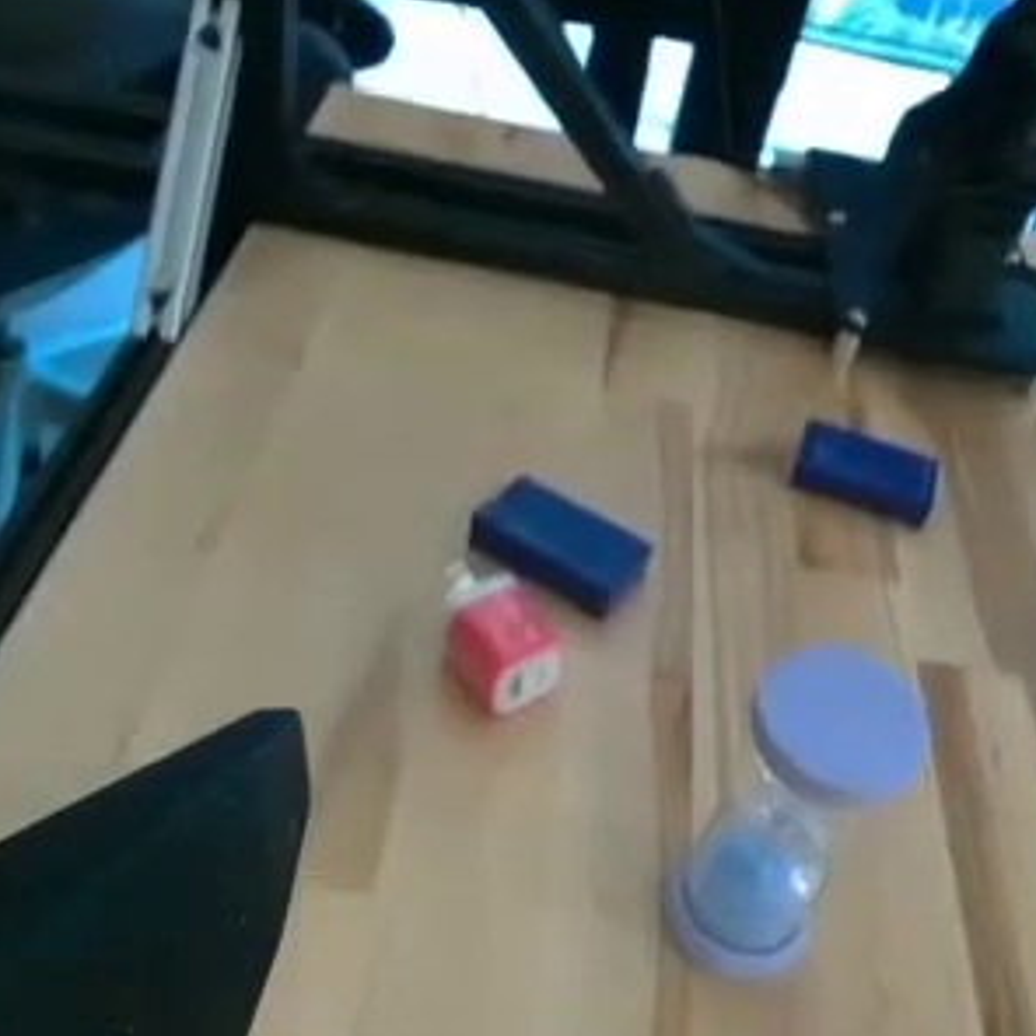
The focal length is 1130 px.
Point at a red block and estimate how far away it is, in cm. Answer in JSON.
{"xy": [505, 652], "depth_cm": 36.6}
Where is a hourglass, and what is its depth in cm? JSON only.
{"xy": [792, 810], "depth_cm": 28.3}
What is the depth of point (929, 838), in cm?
37.9
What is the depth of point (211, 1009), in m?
0.085
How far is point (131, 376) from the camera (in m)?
0.470
